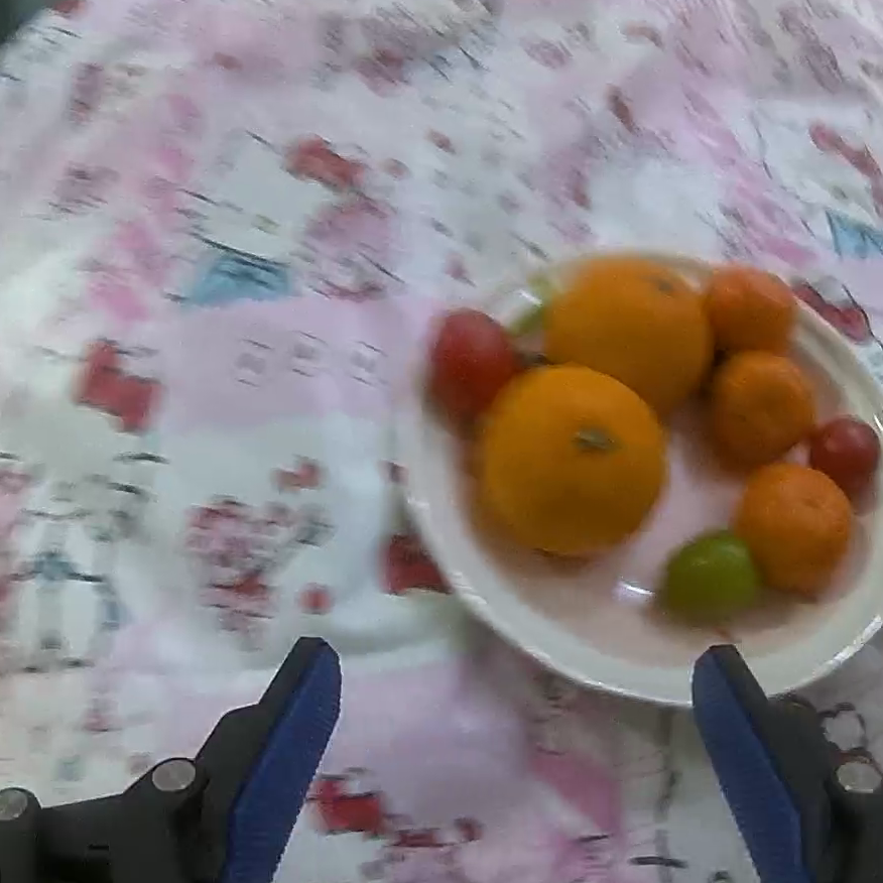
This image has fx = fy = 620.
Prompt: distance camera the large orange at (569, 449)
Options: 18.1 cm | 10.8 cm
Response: 18.1 cm

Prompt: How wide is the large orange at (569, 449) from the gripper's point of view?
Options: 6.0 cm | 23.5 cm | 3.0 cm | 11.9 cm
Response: 6.0 cm

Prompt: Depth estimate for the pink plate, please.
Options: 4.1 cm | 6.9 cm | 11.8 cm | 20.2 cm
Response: 20.2 cm

